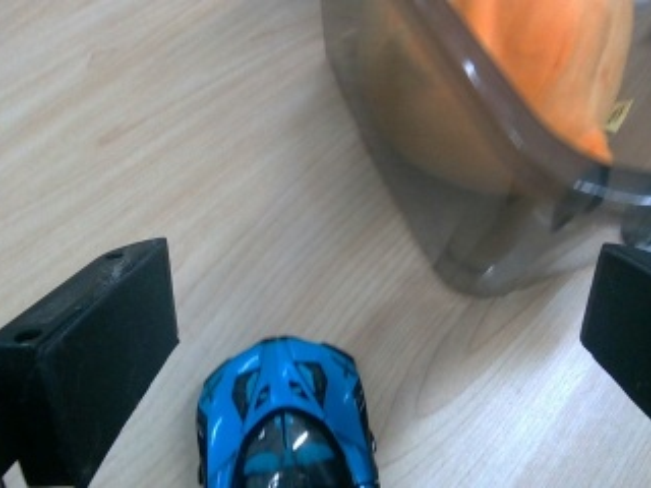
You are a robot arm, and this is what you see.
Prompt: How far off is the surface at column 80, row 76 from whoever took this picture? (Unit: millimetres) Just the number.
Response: 278

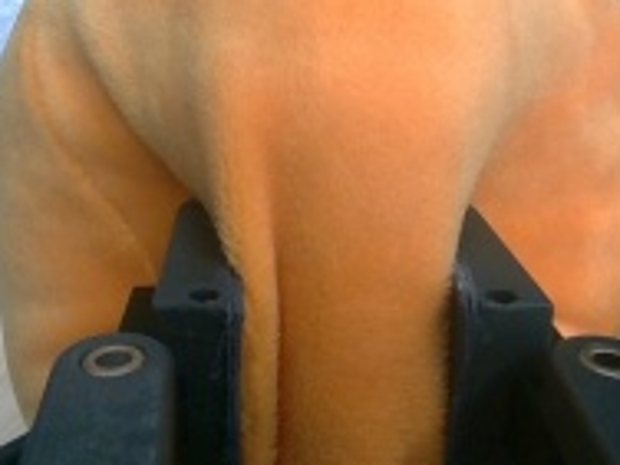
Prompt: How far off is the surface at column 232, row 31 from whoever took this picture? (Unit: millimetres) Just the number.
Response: 82

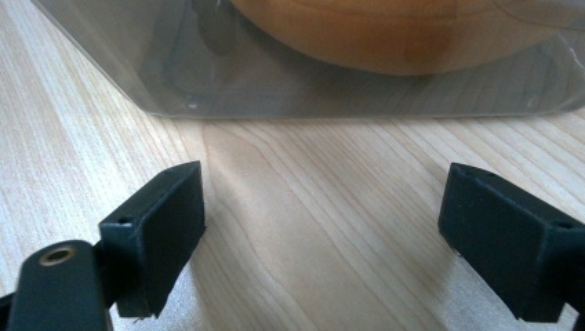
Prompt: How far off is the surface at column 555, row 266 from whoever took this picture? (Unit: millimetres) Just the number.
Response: 58

